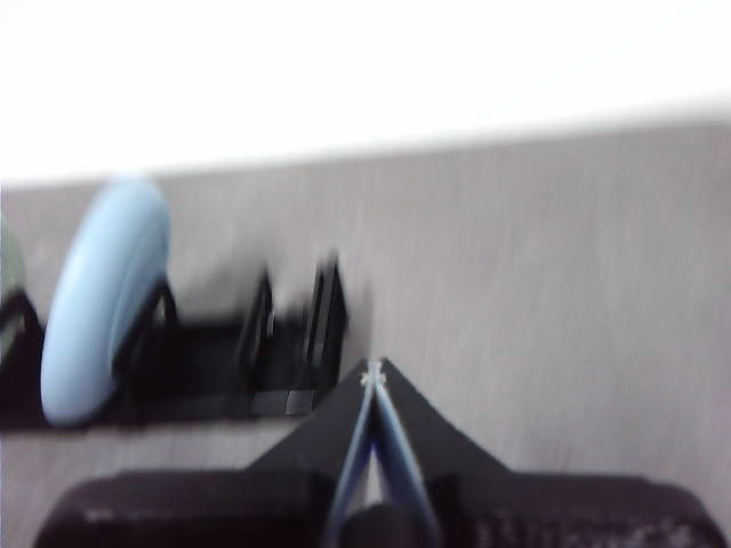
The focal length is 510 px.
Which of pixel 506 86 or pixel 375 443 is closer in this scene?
pixel 375 443

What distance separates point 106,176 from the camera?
816 mm

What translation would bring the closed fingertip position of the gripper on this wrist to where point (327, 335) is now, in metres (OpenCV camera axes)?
(-0.037, 0.023, 0.267)

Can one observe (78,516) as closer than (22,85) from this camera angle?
Yes

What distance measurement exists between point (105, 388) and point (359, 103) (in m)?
0.538

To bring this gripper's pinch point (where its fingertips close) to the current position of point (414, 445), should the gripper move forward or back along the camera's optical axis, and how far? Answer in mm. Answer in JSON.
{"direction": "back", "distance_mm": 48}

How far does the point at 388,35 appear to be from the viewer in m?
0.711

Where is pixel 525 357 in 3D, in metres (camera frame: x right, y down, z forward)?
(0.131, 0.074, 0.445)

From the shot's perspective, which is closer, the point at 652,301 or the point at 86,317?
the point at 86,317

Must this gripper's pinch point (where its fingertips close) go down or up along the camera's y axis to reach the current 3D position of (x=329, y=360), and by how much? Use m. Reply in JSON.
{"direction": "down", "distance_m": 0.045}

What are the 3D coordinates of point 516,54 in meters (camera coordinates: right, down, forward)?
(0.198, -0.305, 0.722)

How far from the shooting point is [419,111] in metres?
0.777

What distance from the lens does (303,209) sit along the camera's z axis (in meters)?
0.681

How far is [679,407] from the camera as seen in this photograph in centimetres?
39.4

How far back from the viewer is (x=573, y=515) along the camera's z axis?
53mm

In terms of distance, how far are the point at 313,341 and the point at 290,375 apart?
77mm

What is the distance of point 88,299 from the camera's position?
1.089 feet

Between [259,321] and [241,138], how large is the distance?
43.1 centimetres

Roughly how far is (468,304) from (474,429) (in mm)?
142

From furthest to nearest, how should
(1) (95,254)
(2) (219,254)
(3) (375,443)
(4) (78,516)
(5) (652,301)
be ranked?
(2) (219,254)
(5) (652,301)
(1) (95,254)
(3) (375,443)
(4) (78,516)

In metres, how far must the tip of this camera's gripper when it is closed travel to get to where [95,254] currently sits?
0.269

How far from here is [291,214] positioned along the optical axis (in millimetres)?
675

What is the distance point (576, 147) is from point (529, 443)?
18.85 inches

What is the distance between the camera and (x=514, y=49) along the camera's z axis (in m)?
0.718

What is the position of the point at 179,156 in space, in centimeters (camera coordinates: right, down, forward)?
(-31.0, -18.4, 82.3)

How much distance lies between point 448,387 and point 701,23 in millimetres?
629

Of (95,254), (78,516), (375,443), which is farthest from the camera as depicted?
(95,254)
